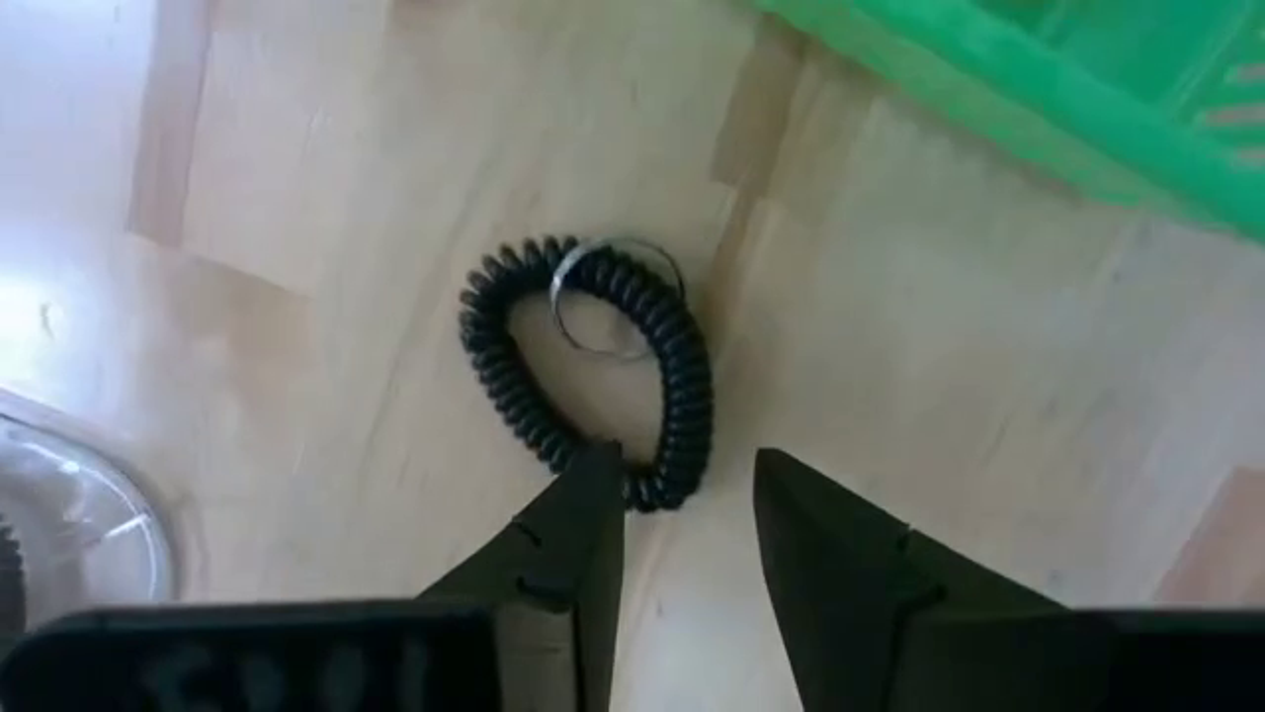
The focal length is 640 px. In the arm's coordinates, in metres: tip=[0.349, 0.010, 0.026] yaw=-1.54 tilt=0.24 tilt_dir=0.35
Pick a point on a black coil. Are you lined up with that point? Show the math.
Black coil: at (607, 275)
Going straight down, the gripper lands at: (697, 462)
Gap right in the picture ≈ -0.016 m
Gap up in the picture ≈ 0.034 m
Picture right, in the arm's axes = (cos(yaw), sin(yaw)) = (cos(-1.54), sin(-1.54)) = (0.031, -1.000)
Picture up, in the arm's axes = (-sin(yaw), cos(yaw)) = (1.000, 0.031)
Move = gap right · picture right + gap up · picture up = -0.016 · (0.031, -1.000) + 0.034 · (1.000, 0.031) = (0.034, 0.017) m
New position = tip + move = (0.349, 0.010) + (0.034, 0.017) = (0.383, 0.027) m
Length of the move = √(0.034² + 0.017²) = 0.038 m
Lined up (within 0.02 m)? 0.038 ≥ 0.02, so no
